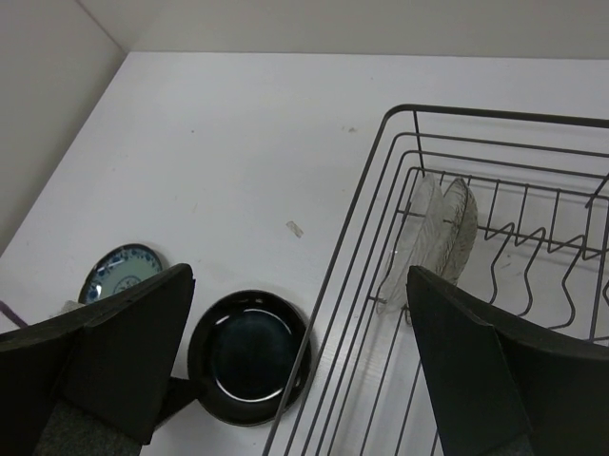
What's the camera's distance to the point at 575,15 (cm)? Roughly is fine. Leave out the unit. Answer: 42
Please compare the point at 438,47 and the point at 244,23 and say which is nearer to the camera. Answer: point at 438,47
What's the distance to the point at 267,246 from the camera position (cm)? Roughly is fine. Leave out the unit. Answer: 50
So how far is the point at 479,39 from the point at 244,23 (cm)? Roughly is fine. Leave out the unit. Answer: 37
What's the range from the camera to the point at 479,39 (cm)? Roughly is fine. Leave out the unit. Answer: 49
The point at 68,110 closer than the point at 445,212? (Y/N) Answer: N
